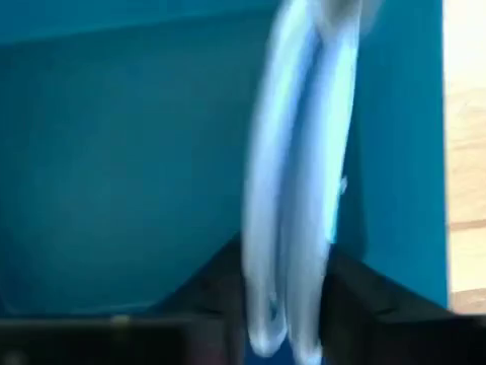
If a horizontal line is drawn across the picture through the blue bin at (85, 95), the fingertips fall below it.
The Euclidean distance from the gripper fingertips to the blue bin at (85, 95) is 6.3 inches.
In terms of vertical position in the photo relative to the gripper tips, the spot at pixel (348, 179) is further up.
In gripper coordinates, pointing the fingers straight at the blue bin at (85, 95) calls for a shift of 4.2 inches to the left and 1.5 inches up.
